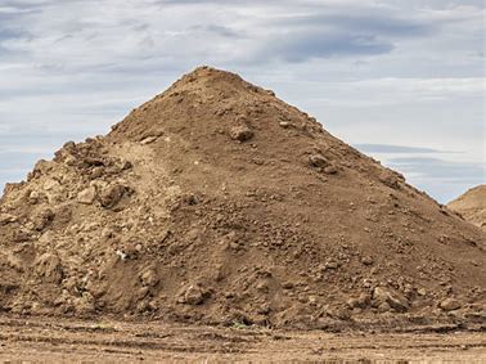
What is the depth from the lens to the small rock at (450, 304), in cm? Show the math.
Opposite edges: (439, 307), (460, 302)
True span across the view ≈ 34.1 cm
Span in the image = √((460 − 439)² + (307 − 302)²) = 22 px
Focal length ≈ 1140 px
Distance from the camera = focal length × true span ÷ span in the image = 1140 × 34.1 ÷ 22 = 1767.0 cm
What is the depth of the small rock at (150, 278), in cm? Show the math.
Opposite edges: (139, 277), (158, 277)
True span across the view ≈ 30.0 cm
Span in the image = 158 − 139 = 19 px
Distance from the camera = focal length × true span ÷ span in the image = 1140 × 30.0 ÷ 19 = 1800.0 cm
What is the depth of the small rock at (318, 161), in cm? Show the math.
Opposite edges: (308, 161), (328, 161)
True span across the view ≈ 37.3 cm
Span in the image = 328 − 308 = 20 px
Distance from the camera = focal length × true span ÷ span in the image = 1140 × 37.3 ÷ 20 = 2126.1 cm
